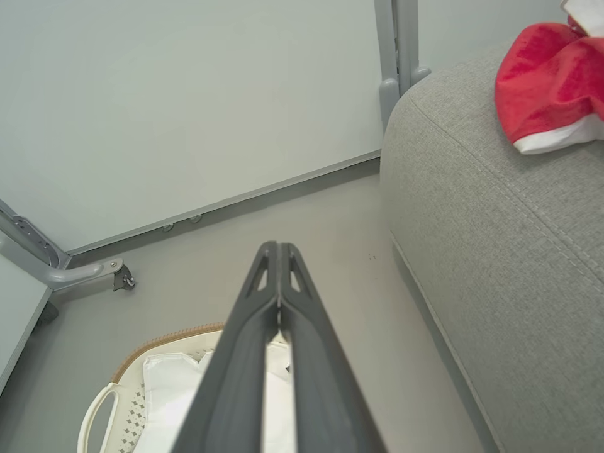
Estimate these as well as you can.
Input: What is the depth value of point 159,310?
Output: 719 millimetres.
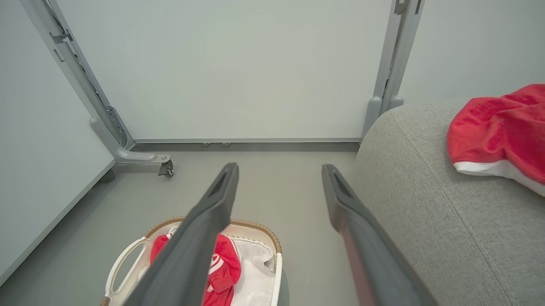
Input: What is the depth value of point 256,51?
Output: 640 millimetres.
